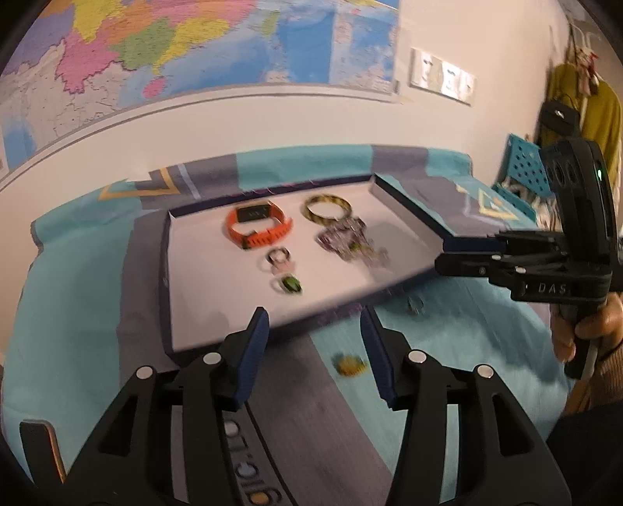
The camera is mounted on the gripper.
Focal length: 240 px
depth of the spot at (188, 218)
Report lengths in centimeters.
26.0 cm

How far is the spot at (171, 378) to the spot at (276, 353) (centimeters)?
10.8 cm

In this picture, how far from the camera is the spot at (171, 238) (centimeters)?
23.6 cm

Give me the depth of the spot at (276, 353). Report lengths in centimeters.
16.7 cm

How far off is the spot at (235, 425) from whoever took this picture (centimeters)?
12.1 cm

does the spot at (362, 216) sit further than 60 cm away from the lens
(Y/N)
N

